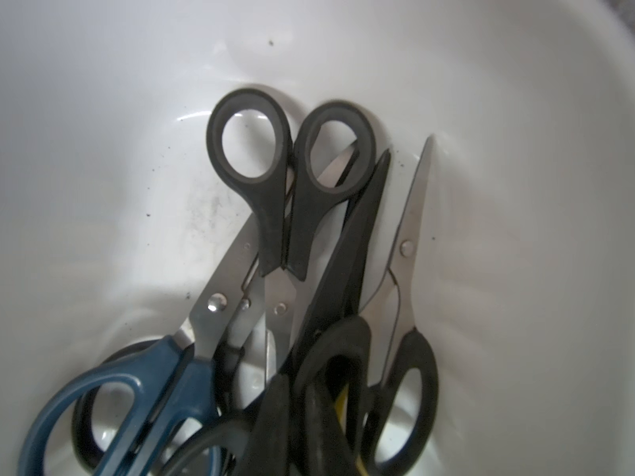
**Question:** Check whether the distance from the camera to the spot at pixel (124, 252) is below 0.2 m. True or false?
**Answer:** true

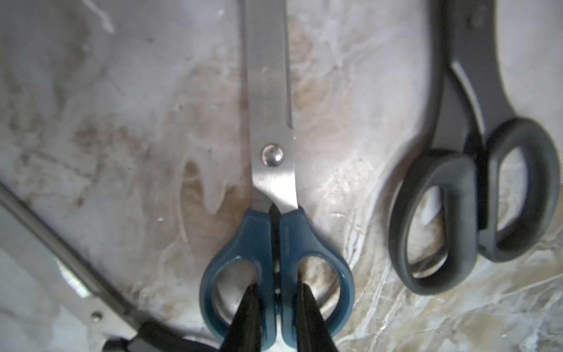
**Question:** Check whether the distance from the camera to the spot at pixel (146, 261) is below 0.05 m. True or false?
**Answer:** false

